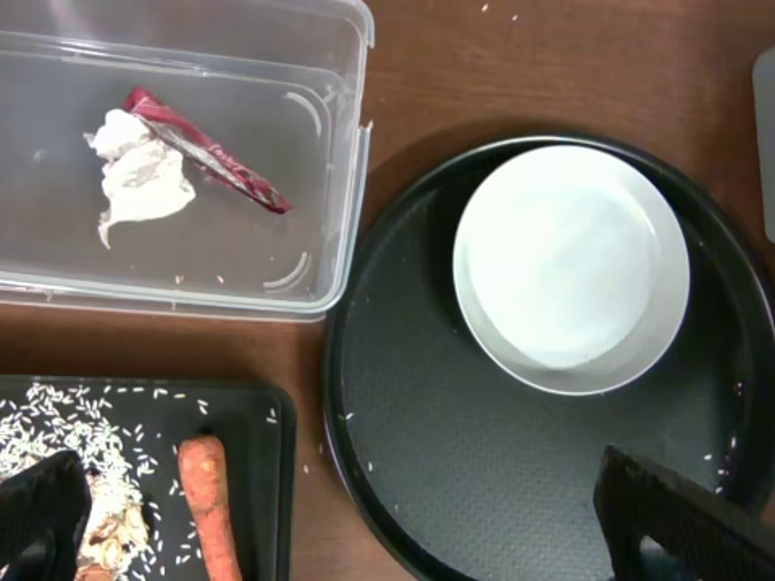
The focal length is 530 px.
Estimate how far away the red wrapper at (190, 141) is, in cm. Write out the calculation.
True size ≈ 13.3 cm
Endpoints: (128, 95), (284, 212)
Apparent size = √((284 - 128)² + (212 - 95)²) = 195 px
Distance from the camera = focal length × true size / apparent size = 530 × 13.3 / 195 = 36.1 cm
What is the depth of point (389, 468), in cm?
38.0
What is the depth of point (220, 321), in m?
0.377
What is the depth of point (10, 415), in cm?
35.0
